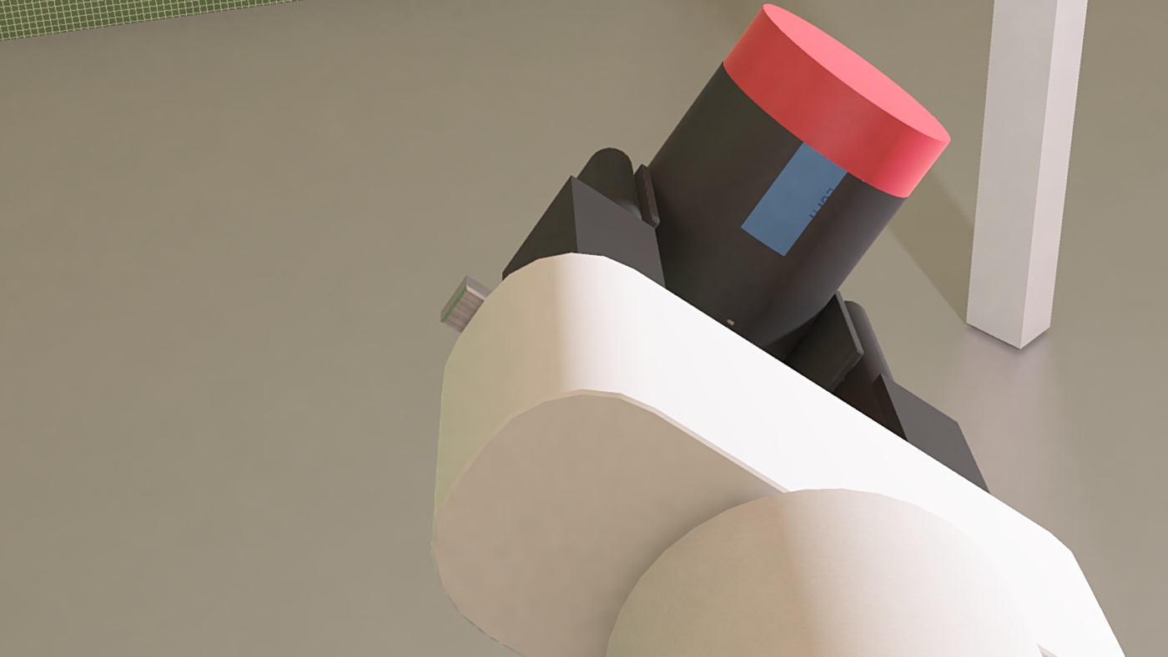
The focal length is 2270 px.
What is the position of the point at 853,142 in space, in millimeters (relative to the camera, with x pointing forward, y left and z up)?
(473, -56, 39)

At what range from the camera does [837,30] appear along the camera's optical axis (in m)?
2.586

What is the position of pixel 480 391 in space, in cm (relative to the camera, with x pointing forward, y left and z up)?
(34.5, 1.6, -1.0)

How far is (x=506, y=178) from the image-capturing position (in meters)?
2.356

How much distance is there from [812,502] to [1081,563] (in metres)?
1.594

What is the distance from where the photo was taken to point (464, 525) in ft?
1.084

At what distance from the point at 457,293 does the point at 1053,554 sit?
11.2 centimetres

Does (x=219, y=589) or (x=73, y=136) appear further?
(x=73, y=136)

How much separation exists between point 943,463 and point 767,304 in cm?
6.6

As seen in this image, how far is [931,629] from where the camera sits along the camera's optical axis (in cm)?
29.0

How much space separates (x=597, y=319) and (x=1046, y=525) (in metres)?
1.606

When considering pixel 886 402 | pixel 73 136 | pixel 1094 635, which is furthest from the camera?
pixel 73 136

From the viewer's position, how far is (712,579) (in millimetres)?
312

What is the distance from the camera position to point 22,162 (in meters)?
2.409

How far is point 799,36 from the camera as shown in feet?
1.594

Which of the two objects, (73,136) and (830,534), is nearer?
(830,534)

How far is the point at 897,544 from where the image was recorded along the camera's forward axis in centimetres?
31.2

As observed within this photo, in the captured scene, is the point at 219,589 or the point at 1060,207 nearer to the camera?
the point at 219,589

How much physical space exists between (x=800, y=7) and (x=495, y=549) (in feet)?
7.709

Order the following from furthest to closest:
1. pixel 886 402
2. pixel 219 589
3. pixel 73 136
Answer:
1. pixel 73 136
2. pixel 219 589
3. pixel 886 402

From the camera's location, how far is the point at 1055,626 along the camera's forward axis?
354mm

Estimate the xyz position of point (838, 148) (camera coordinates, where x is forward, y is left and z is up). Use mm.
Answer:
(473, -53, 38)

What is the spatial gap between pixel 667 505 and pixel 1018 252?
5.742ft
